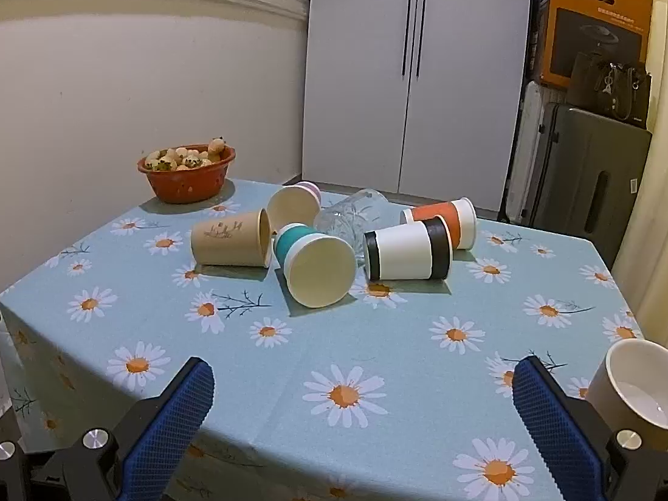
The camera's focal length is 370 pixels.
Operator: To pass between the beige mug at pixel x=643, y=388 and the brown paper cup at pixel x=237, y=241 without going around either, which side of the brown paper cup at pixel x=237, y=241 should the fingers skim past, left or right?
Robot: Right
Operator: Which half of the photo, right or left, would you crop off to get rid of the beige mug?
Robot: Right
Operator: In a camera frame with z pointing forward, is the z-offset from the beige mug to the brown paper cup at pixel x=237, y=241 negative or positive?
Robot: Positive
